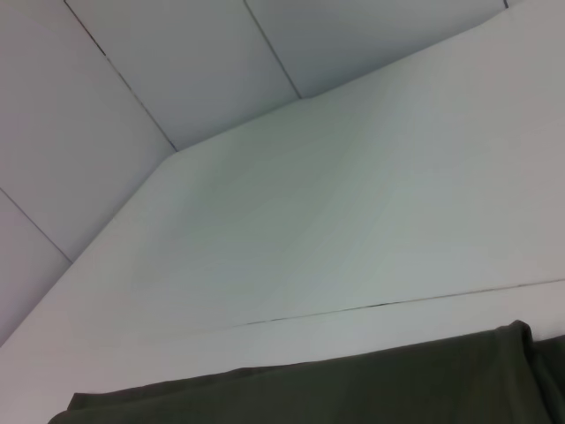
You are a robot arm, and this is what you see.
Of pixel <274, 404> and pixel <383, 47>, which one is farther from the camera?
pixel <383, 47>
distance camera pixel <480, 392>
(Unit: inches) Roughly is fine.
13
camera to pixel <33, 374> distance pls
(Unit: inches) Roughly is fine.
29
